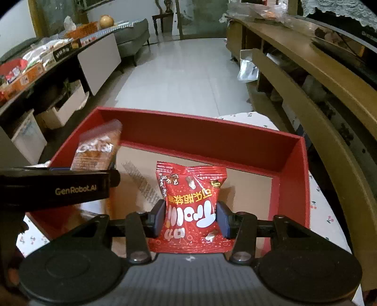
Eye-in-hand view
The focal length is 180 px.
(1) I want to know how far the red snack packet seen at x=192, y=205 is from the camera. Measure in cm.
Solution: The red snack packet seen at x=192, y=205 has a depth from the camera of 14 cm.
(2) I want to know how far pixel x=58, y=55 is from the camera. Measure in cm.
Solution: Pixel x=58, y=55 has a depth from the camera of 46 cm.
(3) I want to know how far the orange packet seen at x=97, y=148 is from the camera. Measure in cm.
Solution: The orange packet seen at x=97, y=148 has a depth from the camera of 17 cm.
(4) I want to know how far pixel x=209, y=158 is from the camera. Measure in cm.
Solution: Pixel x=209, y=158 has a depth from the camera of 24 cm.
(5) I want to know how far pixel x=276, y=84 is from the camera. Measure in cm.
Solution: Pixel x=276, y=84 has a depth from the camera of 38 cm.
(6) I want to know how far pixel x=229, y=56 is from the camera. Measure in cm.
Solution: Pixel x=229, y=56 has a depth from the camera of 128 cm.
